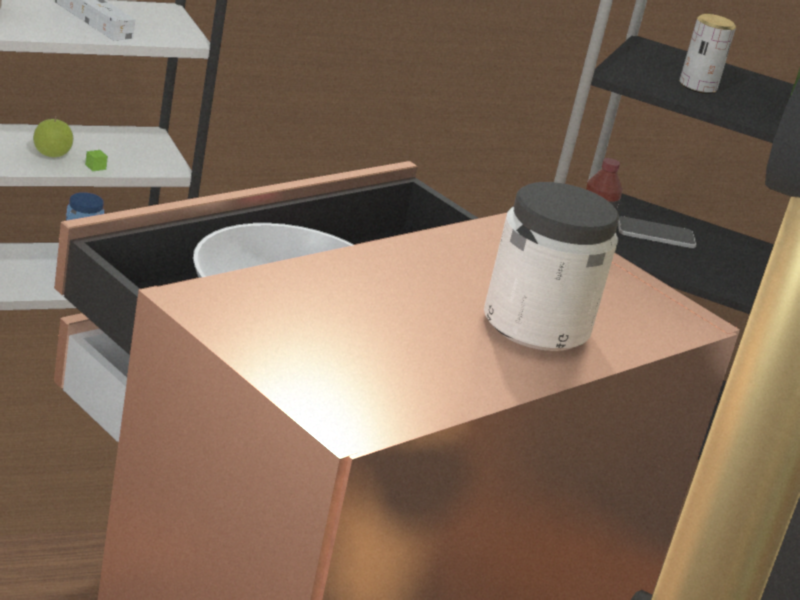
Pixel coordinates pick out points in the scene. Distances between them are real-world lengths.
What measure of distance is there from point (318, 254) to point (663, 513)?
0.366 metres

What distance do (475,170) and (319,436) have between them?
2.930 m

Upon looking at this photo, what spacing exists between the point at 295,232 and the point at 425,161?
2564 mm

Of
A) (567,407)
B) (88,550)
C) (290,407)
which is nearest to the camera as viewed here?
(290,407)

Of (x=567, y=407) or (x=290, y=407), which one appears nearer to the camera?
(x=290, y=407)

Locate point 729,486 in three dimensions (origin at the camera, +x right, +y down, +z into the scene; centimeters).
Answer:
(21.5, 12.2, 107.6)

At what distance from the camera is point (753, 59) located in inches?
204.09

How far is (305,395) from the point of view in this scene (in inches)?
43.72

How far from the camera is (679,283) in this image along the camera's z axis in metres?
2.862

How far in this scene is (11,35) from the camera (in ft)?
9.007

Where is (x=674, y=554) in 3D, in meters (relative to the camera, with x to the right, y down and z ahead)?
(0.187, 0.173, 1.122)

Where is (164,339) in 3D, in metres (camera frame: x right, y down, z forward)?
(-0.169, 0.028, 1.180)

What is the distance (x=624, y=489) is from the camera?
131.5cm

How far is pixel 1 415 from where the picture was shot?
2680 millimetres

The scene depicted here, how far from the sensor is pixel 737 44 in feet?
17.368

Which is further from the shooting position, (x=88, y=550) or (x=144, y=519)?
(x=88, y=550)

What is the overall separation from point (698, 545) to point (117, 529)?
1.498 feet

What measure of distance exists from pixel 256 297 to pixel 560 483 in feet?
0.881

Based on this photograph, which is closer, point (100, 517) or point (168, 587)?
point (168, 587)

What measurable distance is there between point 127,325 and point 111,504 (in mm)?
142

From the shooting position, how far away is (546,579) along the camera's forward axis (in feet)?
4.266

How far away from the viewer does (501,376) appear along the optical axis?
1184 millimetres

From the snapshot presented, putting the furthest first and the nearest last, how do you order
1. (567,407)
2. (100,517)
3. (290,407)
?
(100,517) > (567,407) > (290,407)
